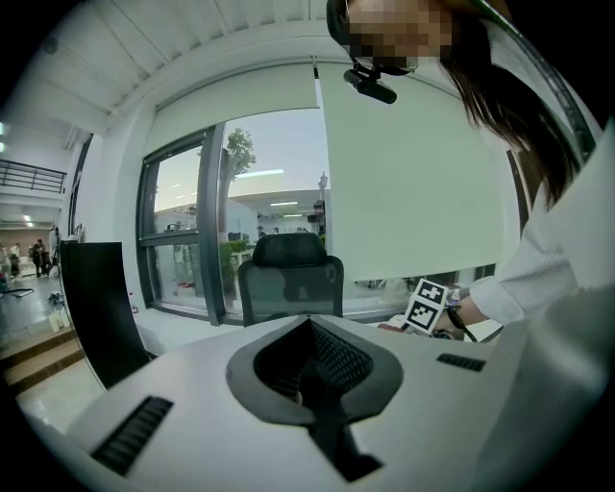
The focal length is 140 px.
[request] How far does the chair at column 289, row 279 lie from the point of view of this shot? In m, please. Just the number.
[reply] 0.685
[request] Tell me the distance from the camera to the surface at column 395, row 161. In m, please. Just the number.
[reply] 0.772
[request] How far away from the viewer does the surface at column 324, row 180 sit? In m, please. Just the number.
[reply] 0.880
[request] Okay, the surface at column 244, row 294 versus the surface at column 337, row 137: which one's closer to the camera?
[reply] surface at column 244, row 294
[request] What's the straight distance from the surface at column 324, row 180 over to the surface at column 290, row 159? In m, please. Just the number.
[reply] 0.273
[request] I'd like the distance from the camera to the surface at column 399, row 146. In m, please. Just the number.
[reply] 0.762
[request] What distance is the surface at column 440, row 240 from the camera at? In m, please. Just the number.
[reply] 0.773
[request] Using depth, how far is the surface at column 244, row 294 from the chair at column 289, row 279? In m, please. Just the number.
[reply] 0.228
